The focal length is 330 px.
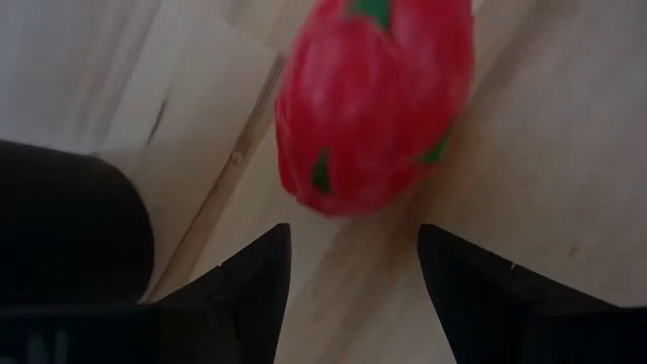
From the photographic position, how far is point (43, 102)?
15.1 cm

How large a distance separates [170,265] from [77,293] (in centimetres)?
3.3

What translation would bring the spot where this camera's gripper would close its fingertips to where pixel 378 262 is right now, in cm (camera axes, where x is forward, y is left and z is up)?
(0.5, -0.8, -0.8)

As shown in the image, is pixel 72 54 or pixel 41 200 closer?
pixel 41 200

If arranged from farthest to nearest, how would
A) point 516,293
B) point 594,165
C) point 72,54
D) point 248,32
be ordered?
point 72,54
point 248,32
point 594,165
point 516,293

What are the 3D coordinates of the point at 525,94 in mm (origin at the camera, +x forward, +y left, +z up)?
(99, -61, 27)

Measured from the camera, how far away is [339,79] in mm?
74

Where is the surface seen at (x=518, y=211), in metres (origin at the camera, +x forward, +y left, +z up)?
(0.101, -0.060, -0.008)

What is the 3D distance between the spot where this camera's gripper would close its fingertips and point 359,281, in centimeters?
1.7

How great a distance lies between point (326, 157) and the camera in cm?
7.9

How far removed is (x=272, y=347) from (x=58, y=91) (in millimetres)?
153

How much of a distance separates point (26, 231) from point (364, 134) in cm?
10.8

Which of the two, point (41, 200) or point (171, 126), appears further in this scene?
point (171, 126)

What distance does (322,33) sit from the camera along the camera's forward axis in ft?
0.252

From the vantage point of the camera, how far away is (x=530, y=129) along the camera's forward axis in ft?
0.325

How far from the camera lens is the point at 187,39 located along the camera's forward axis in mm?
129

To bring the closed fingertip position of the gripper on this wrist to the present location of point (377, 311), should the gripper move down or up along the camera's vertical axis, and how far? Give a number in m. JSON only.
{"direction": "down", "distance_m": 0.026}

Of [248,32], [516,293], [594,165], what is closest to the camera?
[516,293]

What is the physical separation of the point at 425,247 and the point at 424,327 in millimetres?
31

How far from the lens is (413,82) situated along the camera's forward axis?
7.5 cm

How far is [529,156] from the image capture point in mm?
100

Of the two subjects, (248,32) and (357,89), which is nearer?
(357,89)

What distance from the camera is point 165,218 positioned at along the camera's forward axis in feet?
0.451

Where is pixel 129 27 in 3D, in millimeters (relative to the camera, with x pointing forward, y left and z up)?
(136, 82, 66)

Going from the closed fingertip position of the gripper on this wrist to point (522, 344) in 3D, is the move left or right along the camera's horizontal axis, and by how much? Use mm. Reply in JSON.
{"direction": "right", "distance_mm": 26}

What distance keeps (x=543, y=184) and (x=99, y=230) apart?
15.4 centimetres

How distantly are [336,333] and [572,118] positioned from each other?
0.105m
